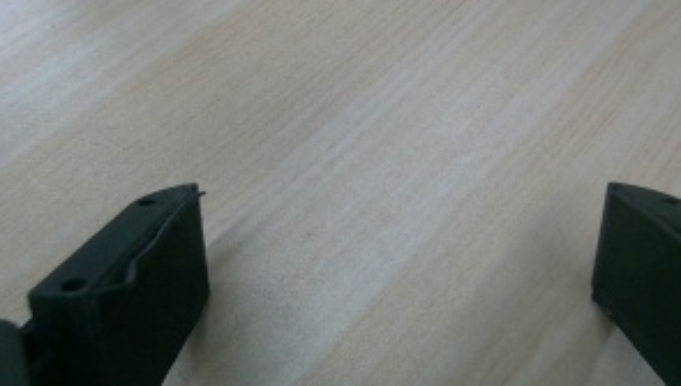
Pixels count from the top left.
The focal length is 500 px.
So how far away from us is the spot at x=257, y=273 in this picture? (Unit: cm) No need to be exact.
11 centimeters

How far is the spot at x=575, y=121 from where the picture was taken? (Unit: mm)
128 millimeters

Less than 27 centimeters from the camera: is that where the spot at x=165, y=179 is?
yes

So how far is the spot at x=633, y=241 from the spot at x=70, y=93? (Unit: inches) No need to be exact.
5 inches

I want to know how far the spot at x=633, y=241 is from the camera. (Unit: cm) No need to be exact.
8 centimeters

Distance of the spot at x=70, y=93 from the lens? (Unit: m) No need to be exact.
0.14 meters

